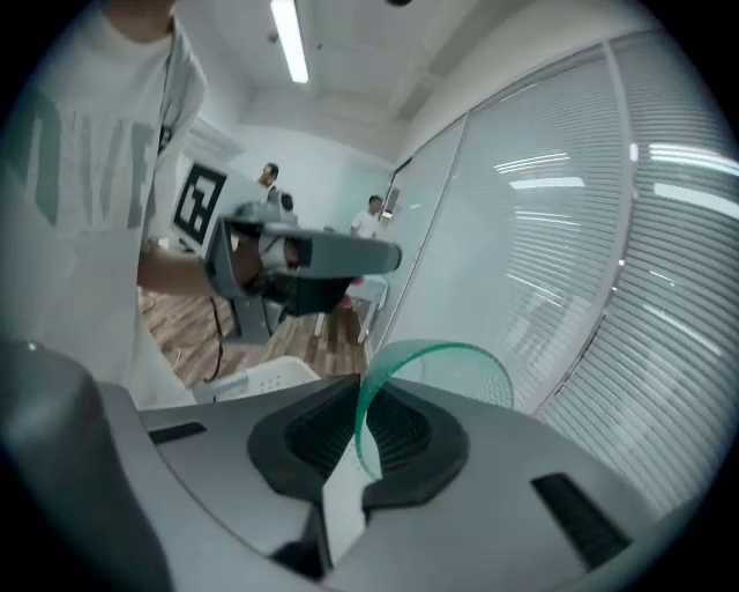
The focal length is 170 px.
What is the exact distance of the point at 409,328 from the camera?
121.8 cm

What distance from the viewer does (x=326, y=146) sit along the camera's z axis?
2.54 metres

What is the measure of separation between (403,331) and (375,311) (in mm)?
672

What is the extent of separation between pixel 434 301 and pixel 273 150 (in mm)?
3642

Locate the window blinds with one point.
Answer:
(628, 267)

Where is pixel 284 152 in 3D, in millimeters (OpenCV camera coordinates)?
(-1508, -2506, 2456)

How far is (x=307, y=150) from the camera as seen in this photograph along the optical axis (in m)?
2.52

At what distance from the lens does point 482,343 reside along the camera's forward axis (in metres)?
0.63

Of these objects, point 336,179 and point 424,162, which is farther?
point 336,179

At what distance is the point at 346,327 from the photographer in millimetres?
2359

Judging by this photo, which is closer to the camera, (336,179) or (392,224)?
(392,224)

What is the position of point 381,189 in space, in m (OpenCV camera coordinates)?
(0.235, -1.874, 2.912)

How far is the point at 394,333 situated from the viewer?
142.2 cm

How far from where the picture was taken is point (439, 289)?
1.00 meters

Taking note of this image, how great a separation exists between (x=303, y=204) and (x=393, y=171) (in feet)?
5.72

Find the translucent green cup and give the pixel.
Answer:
(449,374)

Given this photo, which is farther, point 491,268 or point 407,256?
point 407,256

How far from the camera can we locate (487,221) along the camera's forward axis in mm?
729

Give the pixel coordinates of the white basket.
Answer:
(271, 376)

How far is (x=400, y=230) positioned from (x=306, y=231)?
6.216ft
